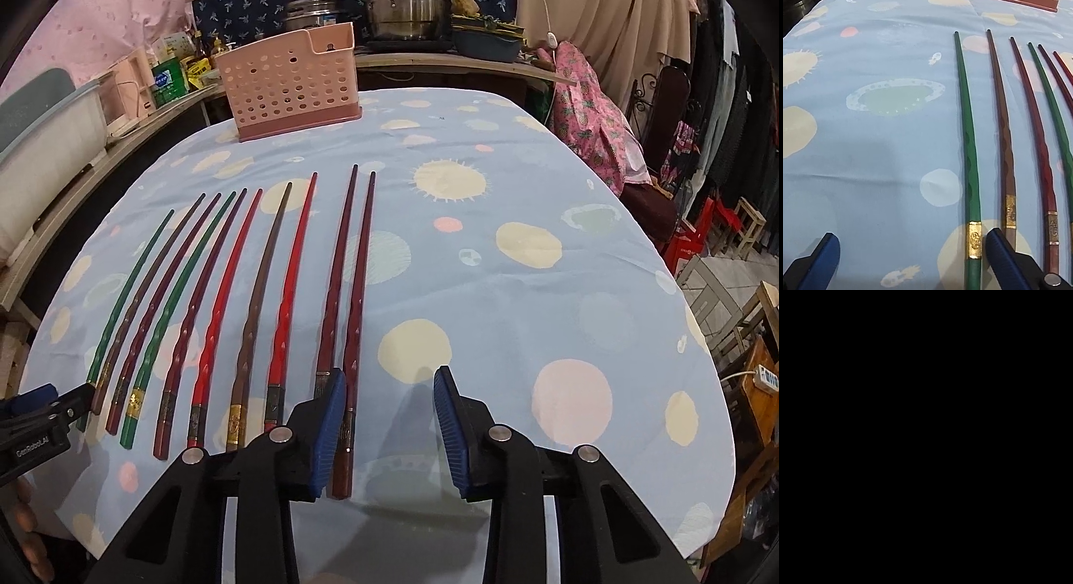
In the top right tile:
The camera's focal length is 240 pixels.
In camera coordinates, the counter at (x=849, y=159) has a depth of 14.4 cm.
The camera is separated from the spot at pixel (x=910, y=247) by 11.5 cm.
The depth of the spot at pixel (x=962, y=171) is 14.2 cm.
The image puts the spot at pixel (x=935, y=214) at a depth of 12.6 cm.
